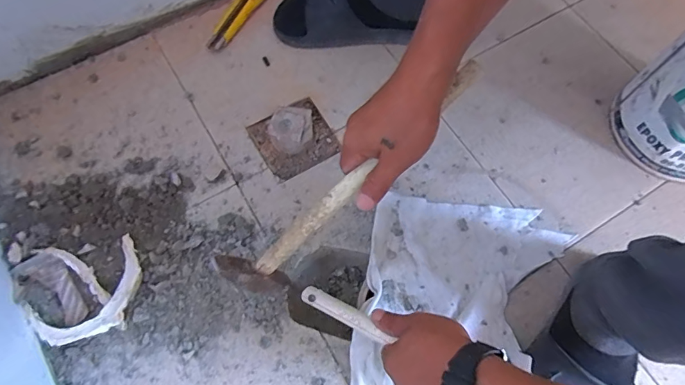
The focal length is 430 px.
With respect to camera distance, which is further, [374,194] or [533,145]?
[533,145]

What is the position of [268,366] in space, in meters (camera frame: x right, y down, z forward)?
(-0.086, 0.201, 0.499)

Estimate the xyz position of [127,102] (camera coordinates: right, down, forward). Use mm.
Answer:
(-320, -134, 642)

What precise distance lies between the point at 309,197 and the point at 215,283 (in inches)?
6.35

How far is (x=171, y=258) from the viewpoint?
0.54 m

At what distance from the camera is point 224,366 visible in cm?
49.8

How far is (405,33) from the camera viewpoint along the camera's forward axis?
25.92 inches

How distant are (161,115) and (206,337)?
0.33m

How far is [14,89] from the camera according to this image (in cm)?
65.6

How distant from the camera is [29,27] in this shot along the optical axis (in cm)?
59.3

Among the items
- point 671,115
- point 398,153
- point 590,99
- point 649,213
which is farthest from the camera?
point 590,99

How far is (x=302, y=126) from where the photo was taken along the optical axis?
0.57m

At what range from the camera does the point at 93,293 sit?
520mm

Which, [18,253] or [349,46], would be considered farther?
[349,46]

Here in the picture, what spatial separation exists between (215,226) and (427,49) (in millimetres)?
352

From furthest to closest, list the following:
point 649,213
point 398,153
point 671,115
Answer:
point 649,213 → point 671,115 → point 398,153

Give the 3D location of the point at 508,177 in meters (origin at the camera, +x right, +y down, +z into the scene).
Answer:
(0.226, -0.021, 0.588)

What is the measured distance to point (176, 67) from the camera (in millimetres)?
669

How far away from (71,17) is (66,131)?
16.1cm

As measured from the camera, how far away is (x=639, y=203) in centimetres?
57.9

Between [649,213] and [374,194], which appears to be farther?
[649,213]

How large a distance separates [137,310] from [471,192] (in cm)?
44.5

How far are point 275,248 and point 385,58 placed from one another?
0.37 m
